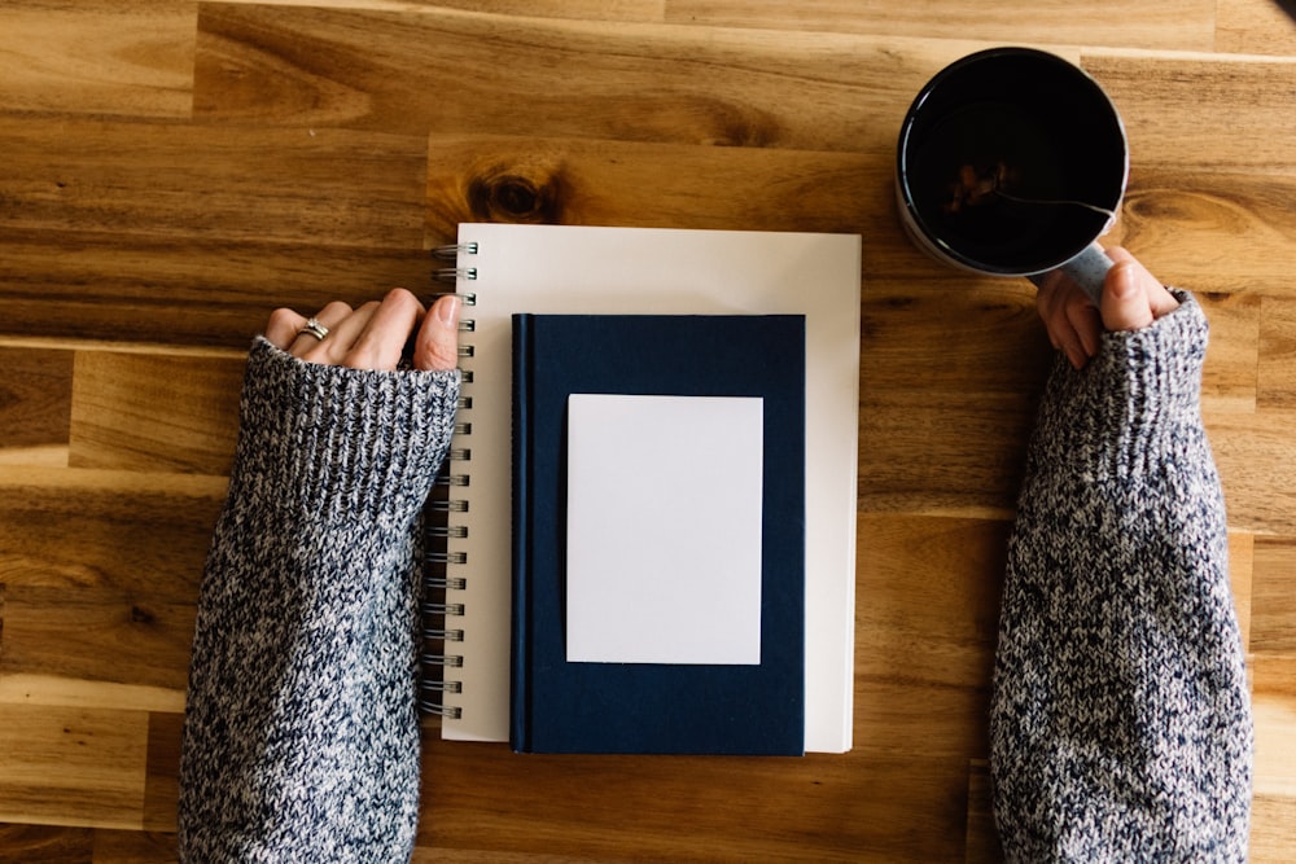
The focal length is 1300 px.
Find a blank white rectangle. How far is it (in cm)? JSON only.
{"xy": [665, 529], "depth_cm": 62.3}
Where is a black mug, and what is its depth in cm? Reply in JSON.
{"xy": [1012, 167], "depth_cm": 59.0}
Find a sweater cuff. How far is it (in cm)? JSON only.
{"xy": [341, 435], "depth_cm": 60.8}
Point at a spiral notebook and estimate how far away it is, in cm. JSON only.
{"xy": [642, 290], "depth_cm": 62.8}
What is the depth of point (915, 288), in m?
0.636
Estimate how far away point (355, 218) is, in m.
0.639
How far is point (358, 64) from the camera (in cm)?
63.9
